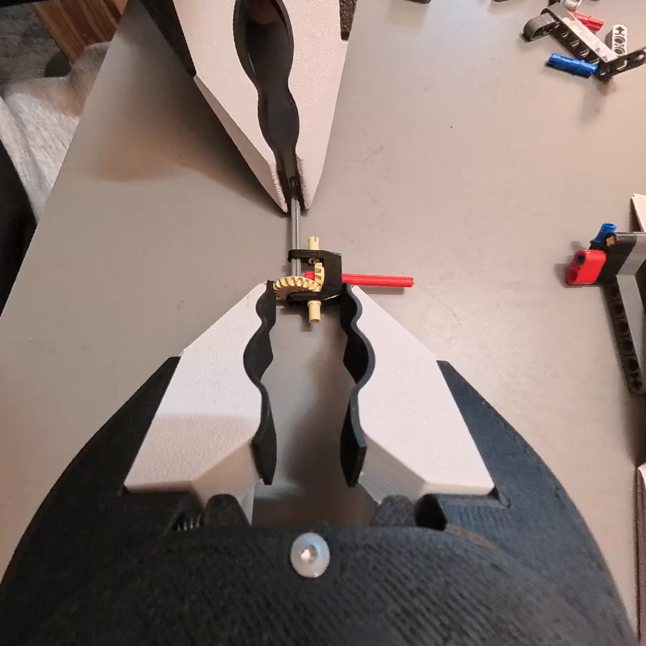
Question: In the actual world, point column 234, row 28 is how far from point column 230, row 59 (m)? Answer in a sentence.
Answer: Point column 230, row 59 lies at a distance from point column 234, row 28 of about 0.010 meters.

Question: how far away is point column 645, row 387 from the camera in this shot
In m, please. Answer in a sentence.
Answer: As far as I can tell, point column 645, row 387 is 0.139 meters from the camera.

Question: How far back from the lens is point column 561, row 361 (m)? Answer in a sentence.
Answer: As far as I can tell, point column 561, row 361 is 0.148 meters from the camera.

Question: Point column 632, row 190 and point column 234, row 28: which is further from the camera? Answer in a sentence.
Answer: Comparing point column 234, row 28 and point column 632, row 190, the more distant object is point column 632, row 190.

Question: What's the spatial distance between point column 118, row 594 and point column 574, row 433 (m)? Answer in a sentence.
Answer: The straight-line distance between point column 118, row 594 and point column 574, row 433 is 0.161 meters.

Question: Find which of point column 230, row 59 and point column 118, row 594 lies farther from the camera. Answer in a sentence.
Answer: Of point column 230, row 59 and point column 118, row 594, the one farther from the camera is point column 230, row 59.

